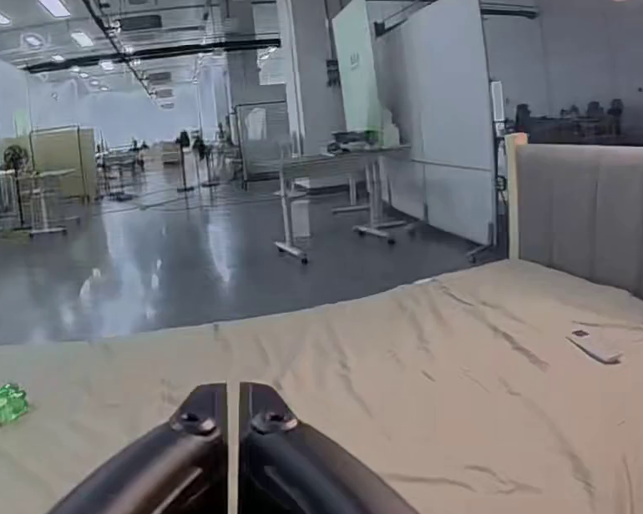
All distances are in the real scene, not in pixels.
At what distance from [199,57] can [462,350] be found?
7270 mm

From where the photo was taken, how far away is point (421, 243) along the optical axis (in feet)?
12.146

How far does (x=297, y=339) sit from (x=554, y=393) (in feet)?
1.844

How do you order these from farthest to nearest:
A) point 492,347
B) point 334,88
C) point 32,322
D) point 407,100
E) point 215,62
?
point 215,62 > point 334,88 > point 407,100 > point 32,322 > point 492,347

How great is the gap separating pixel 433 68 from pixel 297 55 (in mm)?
3017

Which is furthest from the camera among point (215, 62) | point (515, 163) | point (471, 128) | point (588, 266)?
point (215, 62)

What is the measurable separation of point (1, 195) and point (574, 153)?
664.4cm

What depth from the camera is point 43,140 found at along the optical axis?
6.086 metres

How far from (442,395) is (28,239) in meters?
5.393

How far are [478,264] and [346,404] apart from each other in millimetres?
2477

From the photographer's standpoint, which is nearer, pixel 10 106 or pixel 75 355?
pixel 75 355

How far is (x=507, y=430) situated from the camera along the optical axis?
687mm

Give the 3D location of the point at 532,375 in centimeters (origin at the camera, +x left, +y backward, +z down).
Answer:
(-39.0, -82.5, 22.5)

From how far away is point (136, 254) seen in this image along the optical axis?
4009mm

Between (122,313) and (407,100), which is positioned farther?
(407,100)

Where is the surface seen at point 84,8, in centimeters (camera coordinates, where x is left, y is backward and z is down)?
(386.0, -645.1, -409.9)

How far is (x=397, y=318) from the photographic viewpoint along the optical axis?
1.154 m

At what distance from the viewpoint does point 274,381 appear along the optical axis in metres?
0.896

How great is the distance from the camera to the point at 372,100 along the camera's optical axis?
4.128m

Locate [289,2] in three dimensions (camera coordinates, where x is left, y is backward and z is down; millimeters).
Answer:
(342, -5774, -3400)

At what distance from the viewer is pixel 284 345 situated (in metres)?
1.049

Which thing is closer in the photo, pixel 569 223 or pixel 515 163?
pixel 569 223

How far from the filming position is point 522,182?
1378 millimetres
